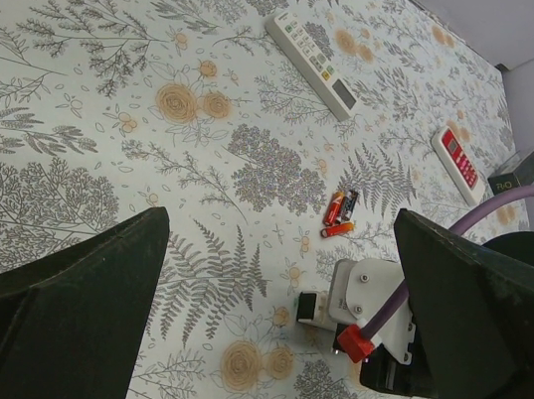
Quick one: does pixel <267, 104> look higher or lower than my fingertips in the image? higher
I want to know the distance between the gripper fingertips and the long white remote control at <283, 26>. 35.1 cm
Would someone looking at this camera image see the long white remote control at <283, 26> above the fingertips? yes
